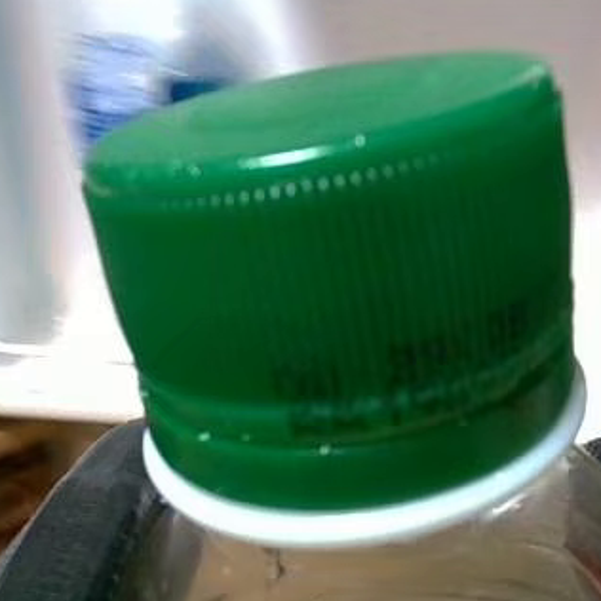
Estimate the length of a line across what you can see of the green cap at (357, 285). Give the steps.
Real span ≈ 3.6 cm
Opposite edges: (125, 335), (568, 241)
Span in the image = √((568 − 125)² + (335 − 241)²) = 453 px
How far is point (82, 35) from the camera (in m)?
0.305
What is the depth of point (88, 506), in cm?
6.8
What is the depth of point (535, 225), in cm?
5.8
